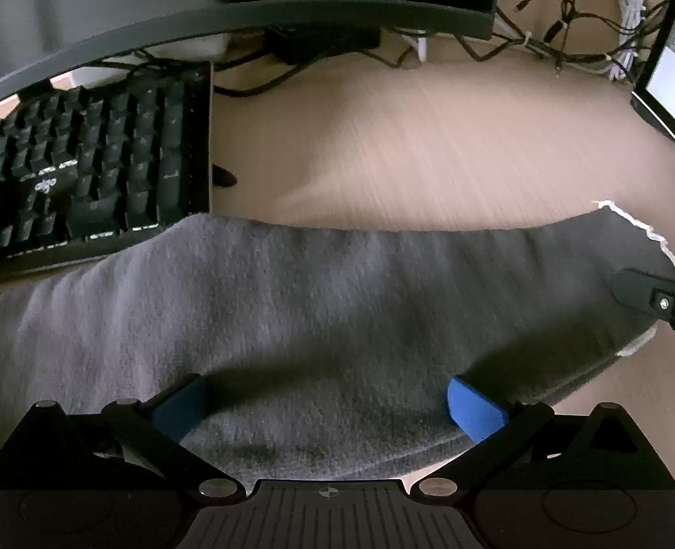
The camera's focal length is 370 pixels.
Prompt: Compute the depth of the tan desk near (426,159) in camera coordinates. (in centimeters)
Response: approx. 24.1 cm

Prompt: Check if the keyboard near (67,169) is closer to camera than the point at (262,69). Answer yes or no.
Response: yes

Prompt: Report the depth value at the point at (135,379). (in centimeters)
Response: approx. 13.4 cm

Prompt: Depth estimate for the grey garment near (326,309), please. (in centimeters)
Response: approx. 15.5 cm

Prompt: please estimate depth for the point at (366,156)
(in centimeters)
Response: approx. 23.9 cm

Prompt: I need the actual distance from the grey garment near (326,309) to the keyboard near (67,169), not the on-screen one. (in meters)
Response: approx. 0.185 m

